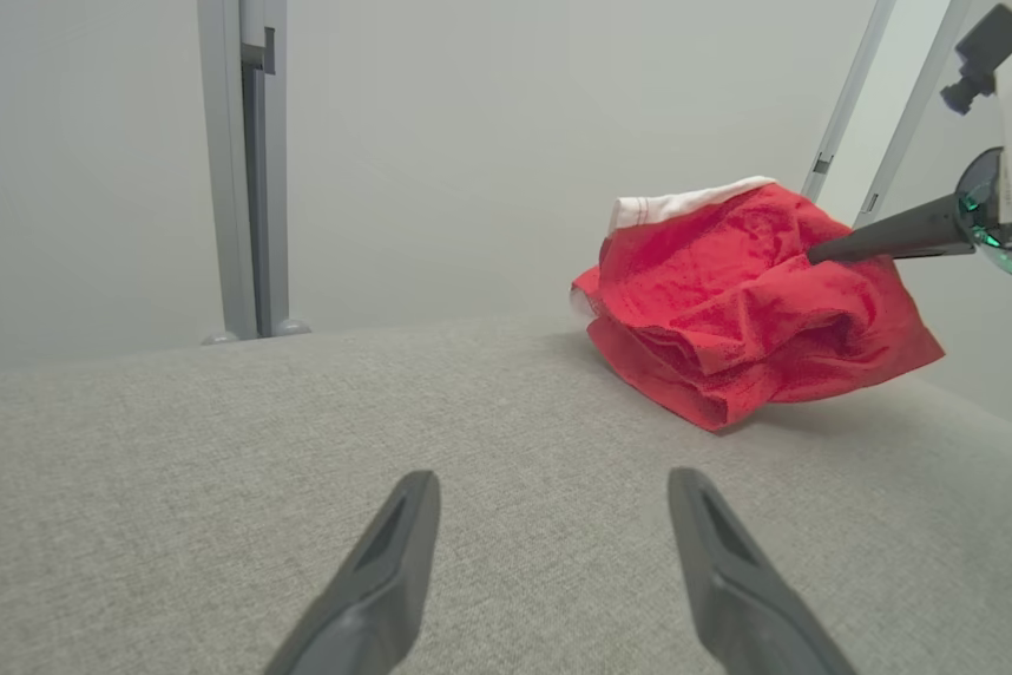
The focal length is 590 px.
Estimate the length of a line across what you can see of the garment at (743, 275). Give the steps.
True span: about 13.1 cm
Edges: (717, 187), (780, 402)
Span in pixels = sqrt((780 - 717)^2 + (402 - 187)^2) = 224 px
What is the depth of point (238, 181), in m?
0.504
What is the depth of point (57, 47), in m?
0.380
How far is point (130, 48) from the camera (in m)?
0.408
